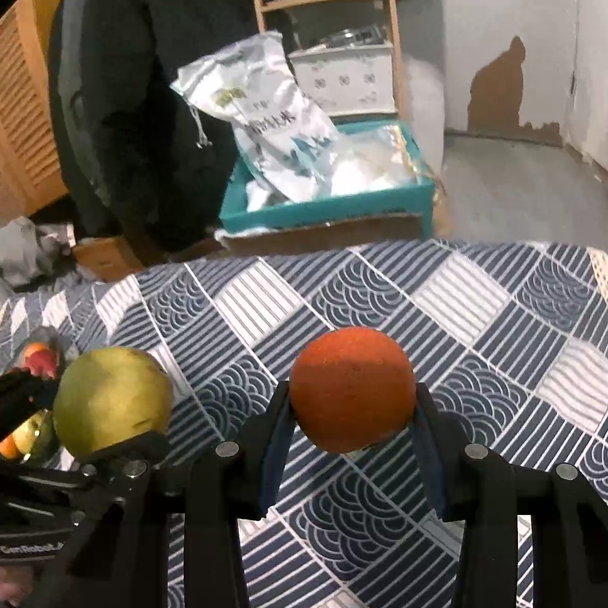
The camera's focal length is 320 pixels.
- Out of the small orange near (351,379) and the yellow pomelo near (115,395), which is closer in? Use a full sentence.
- Looking at the small orange near (351,379) and the yellow pomelo near (115,395), what sits nearer the lens is the small orange.
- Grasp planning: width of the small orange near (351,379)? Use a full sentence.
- From the image, the width of the small orange near (351,379) is estimated at 4.0 centimetres.
